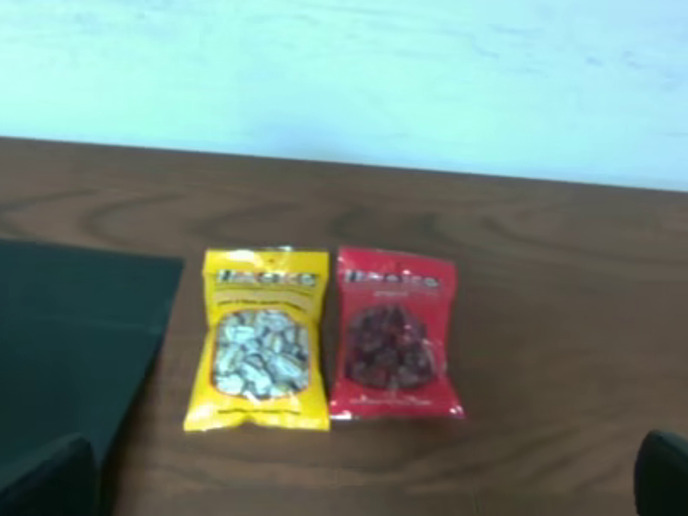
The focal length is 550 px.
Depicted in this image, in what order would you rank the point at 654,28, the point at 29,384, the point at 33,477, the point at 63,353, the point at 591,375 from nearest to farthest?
the point at 33,477 < the point at 29,384 < the point at 63,353 < the point at 591,375 < the point at 654,28

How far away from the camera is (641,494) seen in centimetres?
9.0

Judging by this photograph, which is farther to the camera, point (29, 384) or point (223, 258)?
point (223, 258)

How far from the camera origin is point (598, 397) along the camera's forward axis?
0.493m

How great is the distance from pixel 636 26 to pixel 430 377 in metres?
0.410

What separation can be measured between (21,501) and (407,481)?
394 millimetres

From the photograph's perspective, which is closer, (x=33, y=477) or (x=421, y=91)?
(x=33, y=477)

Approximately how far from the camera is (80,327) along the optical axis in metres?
0.474

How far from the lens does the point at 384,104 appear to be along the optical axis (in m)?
0.605

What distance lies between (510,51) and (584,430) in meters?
0.375

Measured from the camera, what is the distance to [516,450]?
0.456 meters

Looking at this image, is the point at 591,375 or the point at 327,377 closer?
the point at 327,377

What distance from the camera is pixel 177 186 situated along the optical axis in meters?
0.581

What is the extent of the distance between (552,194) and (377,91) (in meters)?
0.237

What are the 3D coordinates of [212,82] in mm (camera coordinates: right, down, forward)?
(-136, -181, 579)

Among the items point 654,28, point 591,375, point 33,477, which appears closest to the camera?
point 33,477

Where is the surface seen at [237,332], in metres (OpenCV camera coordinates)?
(-0.088, 0.062, 0.460)

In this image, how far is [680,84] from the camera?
599mm

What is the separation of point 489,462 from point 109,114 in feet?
1.693

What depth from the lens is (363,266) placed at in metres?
0.521

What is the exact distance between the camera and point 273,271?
50.6cm

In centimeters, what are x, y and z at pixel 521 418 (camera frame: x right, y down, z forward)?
(15.6, 14.0, 47.3)

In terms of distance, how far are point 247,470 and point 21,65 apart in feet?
1.488
